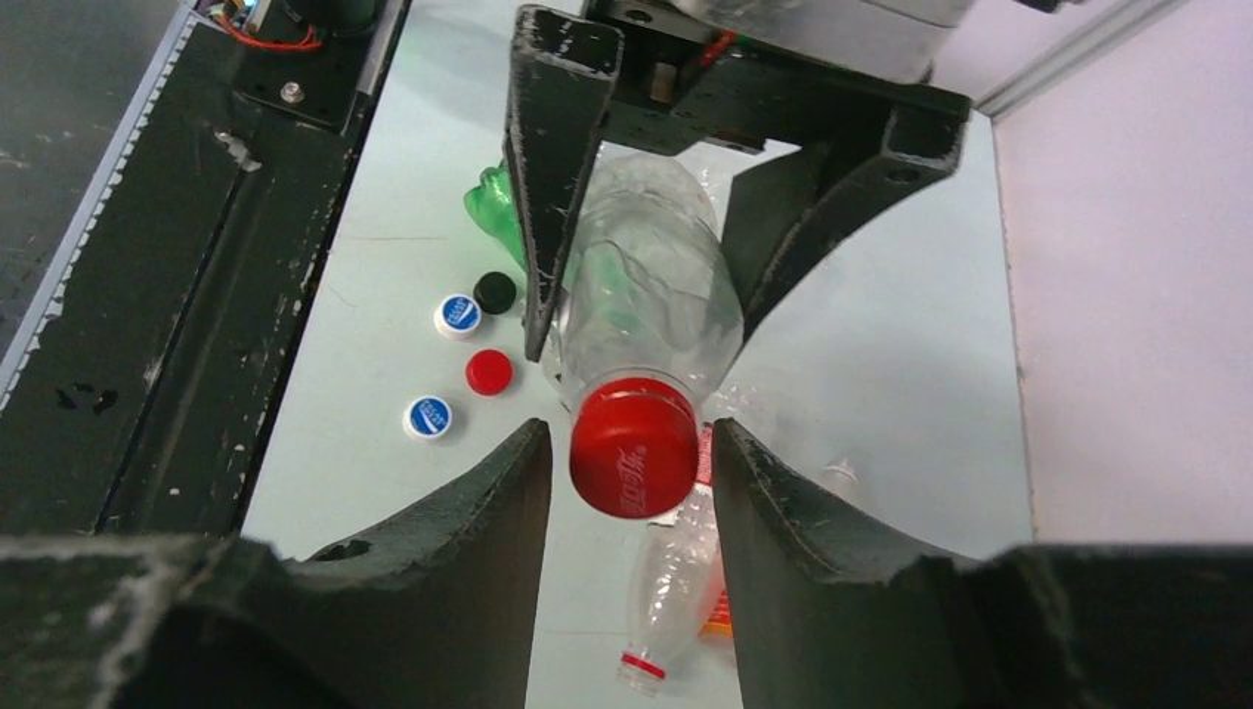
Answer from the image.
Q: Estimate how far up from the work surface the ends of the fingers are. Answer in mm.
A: 305
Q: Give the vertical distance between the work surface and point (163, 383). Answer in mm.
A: 0
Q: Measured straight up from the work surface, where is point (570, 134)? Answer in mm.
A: 318
